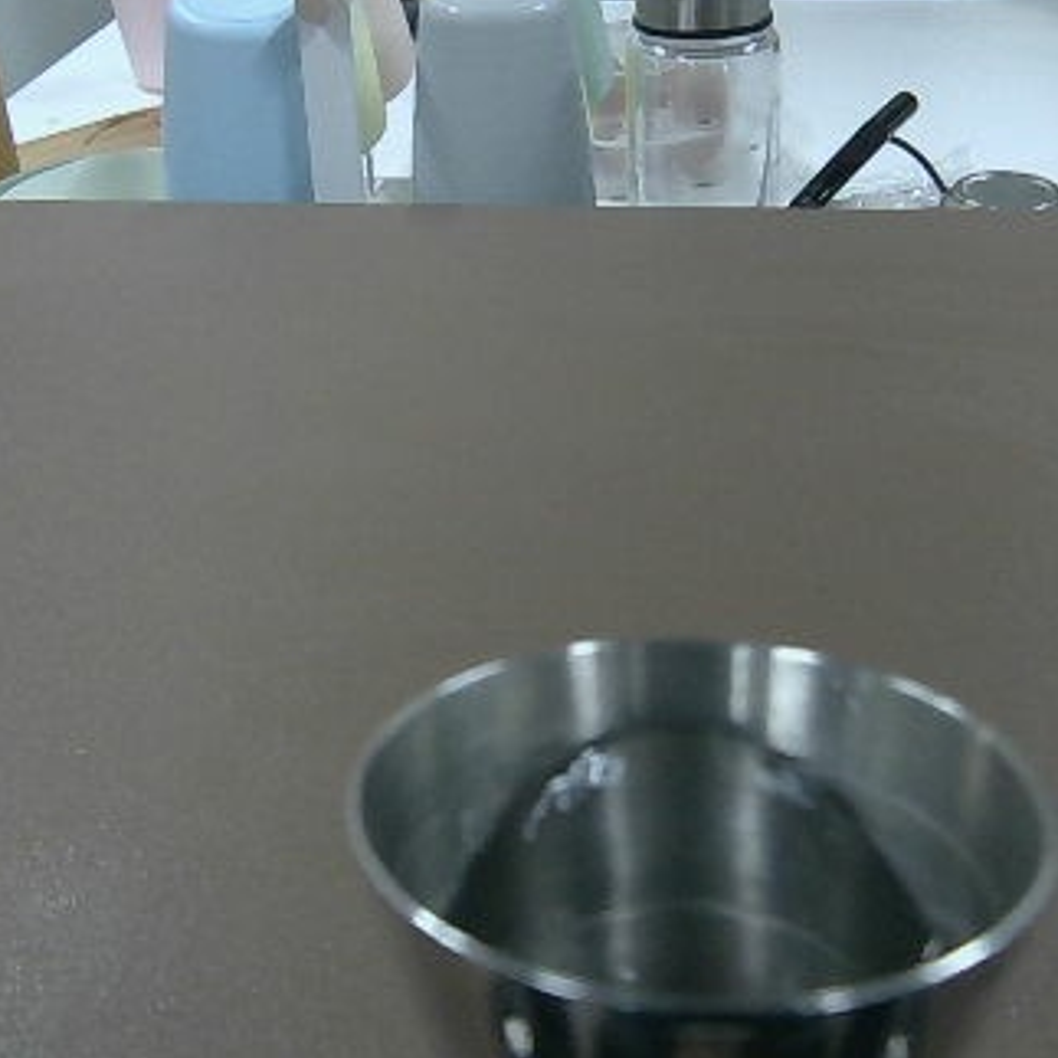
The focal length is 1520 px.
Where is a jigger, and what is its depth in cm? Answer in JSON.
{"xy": [705, 882], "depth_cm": 22.2}
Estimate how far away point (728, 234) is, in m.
0.508
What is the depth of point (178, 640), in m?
0.331
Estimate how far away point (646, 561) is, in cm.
34.9
